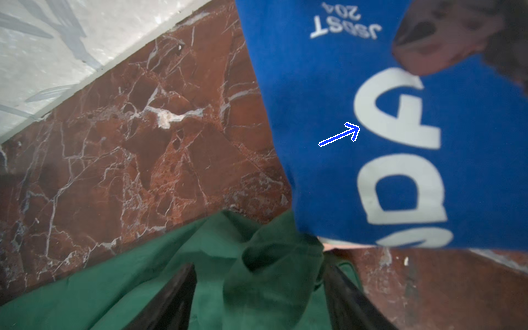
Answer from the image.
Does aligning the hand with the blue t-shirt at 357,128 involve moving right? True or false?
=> True
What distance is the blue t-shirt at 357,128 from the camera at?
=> Roughly 7.1 cm.
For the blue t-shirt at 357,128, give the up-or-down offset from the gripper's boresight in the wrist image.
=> Roughly 6.7 cm up.
